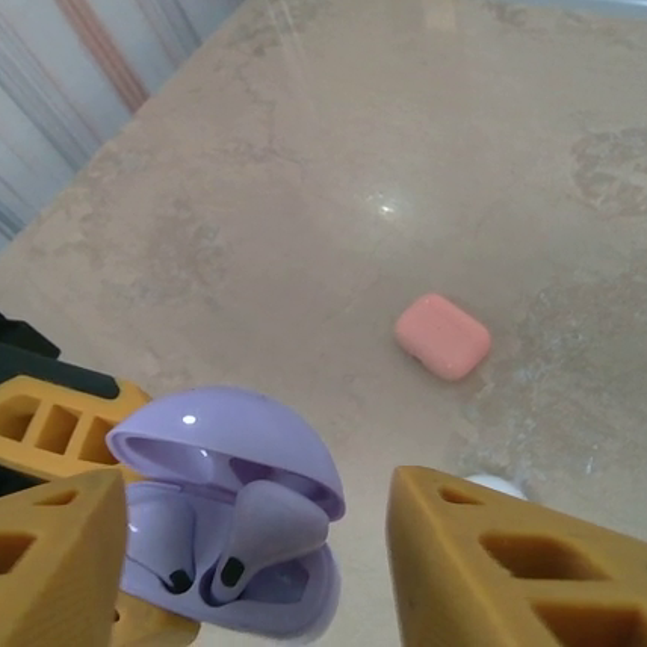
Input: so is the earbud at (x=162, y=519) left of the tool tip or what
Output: Yes.
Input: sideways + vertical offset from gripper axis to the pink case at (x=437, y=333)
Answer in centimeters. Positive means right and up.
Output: (+11.6, -13.5)
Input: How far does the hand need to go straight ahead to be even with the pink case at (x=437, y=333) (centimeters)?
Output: 26.7
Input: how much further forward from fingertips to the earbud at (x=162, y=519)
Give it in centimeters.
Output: 0.8
